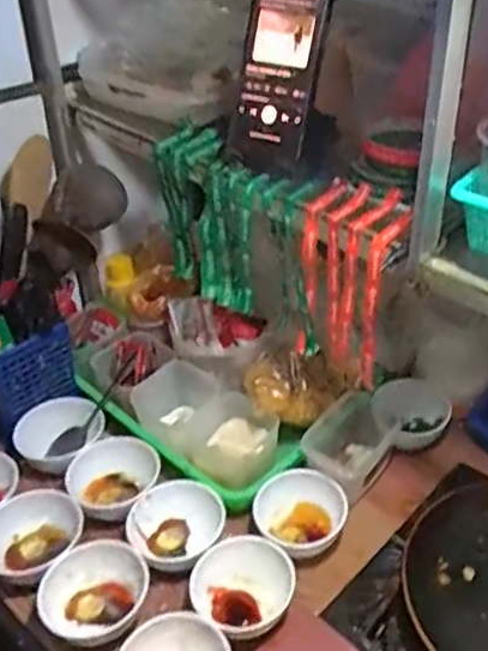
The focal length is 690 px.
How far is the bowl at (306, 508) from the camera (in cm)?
72.6
